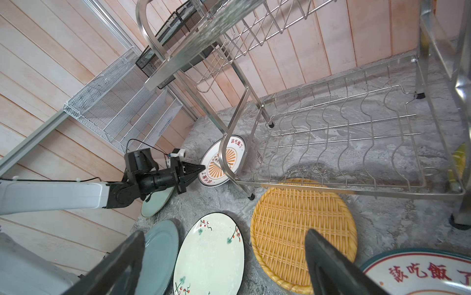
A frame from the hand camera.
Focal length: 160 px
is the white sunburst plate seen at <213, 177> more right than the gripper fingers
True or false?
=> false
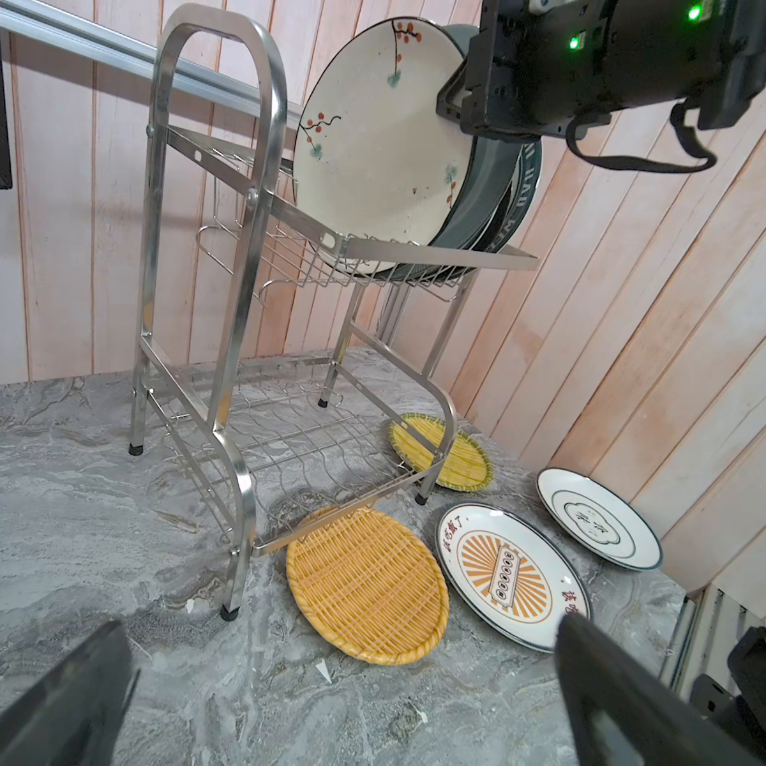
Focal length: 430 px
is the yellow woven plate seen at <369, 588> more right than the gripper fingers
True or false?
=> true
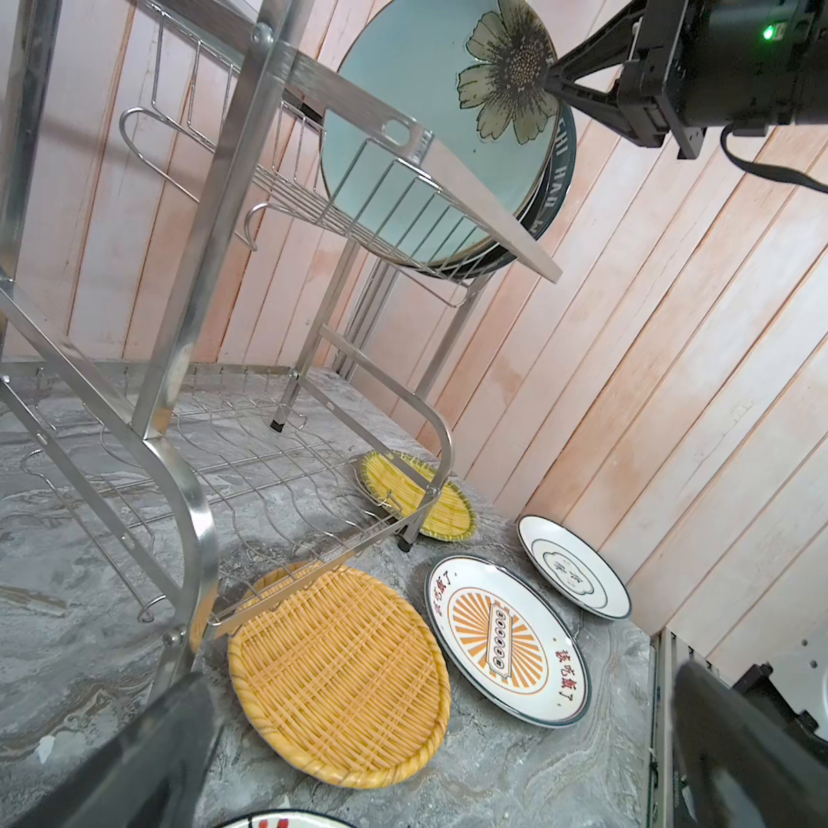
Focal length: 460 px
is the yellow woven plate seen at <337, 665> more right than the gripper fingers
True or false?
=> false
